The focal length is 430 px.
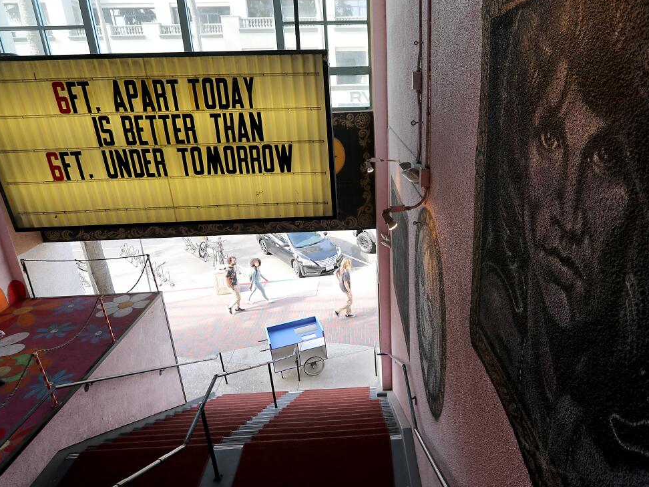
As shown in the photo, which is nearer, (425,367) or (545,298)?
(545,298)

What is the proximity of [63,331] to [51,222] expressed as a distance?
1499 millimetres

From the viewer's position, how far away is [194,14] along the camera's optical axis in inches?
242

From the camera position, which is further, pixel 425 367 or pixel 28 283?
pixel 28 283

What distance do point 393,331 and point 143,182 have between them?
156 inches

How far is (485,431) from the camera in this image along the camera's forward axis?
1775mm

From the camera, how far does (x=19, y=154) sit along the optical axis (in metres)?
5.31

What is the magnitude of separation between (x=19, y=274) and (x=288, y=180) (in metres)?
4.45

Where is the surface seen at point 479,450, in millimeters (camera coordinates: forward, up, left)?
(1879, -910, -685)

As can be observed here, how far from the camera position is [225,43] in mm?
6252

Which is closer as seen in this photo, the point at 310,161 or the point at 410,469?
the point at 410,469

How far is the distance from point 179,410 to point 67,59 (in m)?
4.94

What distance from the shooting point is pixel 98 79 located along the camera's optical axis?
4949 mm

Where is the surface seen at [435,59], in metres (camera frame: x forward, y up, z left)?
(2.35, 1.02, -0.62)

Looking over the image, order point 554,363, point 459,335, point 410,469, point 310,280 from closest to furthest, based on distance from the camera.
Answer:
point 554,363 → point 459,335 → point 410,469 → point 310,280

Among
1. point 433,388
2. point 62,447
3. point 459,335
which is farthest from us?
point 62,447

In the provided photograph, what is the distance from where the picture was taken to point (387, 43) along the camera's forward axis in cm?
511

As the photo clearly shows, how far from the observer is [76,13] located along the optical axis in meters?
6.16

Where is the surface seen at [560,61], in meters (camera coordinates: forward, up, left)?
(0.89, 0.39, -0.51)

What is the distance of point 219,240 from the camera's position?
540 inches

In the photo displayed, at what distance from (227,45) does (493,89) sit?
19.0 ft

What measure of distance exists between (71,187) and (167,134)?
1407 mm

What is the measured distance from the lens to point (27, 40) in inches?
245
